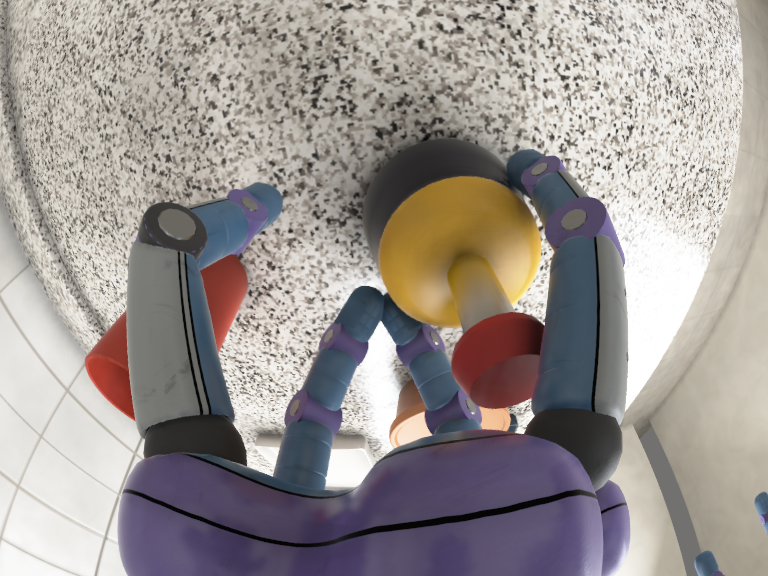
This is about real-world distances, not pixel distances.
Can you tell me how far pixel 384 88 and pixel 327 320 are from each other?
169mm

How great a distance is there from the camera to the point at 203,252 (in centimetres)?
8.3

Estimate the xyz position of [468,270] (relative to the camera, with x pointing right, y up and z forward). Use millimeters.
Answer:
(33, 7, 114)

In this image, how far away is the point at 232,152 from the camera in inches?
6.15

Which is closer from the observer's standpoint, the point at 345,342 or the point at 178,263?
the point at 178,263

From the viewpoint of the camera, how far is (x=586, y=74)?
123 millimetres

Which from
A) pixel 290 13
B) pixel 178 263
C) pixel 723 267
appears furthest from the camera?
pixel 723 267

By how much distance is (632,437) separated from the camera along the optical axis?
2.297 meters

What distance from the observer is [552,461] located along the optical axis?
2.6 cm

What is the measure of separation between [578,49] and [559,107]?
1.71 inches

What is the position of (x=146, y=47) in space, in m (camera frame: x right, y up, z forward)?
(-0.152, 0.154, 0.106)

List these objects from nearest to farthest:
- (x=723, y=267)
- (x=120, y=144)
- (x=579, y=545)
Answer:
(x=579, y=545) < (x=120, y=144) < (x=723, y=267)

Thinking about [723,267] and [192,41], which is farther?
[723,267]

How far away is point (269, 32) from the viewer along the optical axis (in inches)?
4.56

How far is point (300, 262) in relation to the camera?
0.664 feet

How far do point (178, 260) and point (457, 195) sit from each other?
9.8 centimetres

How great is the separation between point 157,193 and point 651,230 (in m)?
0.388

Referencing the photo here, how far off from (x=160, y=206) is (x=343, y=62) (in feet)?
0.401

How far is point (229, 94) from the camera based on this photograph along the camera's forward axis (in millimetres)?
135

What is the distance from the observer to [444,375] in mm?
143

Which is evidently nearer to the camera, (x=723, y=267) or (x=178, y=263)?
(x=178, y=263)

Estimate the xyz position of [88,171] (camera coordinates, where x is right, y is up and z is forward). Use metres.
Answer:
(-0.239, 0.094, 0.148)

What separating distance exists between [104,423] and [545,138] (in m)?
0.569
